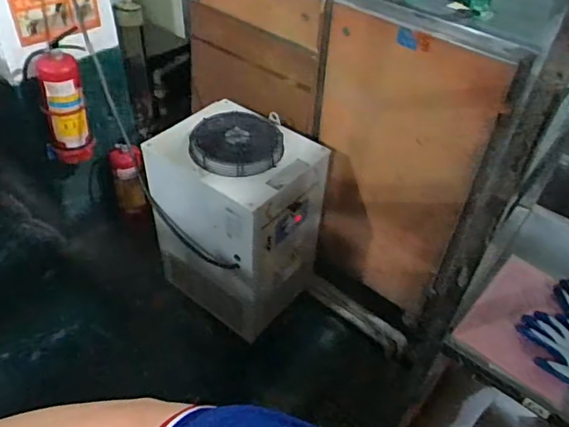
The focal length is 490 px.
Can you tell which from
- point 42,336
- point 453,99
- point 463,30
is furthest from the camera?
point 42,336

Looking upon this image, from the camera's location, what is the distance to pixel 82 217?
2240 mm

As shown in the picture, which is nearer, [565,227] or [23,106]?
[565,227]

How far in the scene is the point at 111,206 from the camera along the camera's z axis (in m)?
2.288

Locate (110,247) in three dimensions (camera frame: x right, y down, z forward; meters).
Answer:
(-0.842, 0.162, 2.361)

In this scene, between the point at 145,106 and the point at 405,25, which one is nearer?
the point at 405,25

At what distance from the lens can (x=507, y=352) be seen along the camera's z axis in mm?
939

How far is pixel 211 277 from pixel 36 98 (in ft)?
2.879

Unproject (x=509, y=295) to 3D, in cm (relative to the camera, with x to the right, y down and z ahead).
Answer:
(48.6, 17.7, 104.3)

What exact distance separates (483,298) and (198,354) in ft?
4.483

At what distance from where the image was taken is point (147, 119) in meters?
2.570

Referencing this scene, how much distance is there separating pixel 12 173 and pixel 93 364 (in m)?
1.001

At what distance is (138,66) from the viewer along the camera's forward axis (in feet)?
7.704

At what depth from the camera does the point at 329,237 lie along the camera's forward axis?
192.6 cm

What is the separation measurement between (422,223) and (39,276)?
1777mm

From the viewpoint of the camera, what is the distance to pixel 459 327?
974mm

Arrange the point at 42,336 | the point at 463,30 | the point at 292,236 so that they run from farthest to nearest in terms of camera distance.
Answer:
the point at 42,336 > the point at 292,236 > the point at 463,30

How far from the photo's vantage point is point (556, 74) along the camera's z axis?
0.611 m

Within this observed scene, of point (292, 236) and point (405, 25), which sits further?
point (292, 236)

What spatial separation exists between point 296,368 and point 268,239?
0.715 m

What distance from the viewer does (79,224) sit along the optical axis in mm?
2284

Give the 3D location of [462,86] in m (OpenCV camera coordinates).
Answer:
(0.466, -0.332, 1.267)

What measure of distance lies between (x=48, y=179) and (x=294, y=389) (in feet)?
4.533
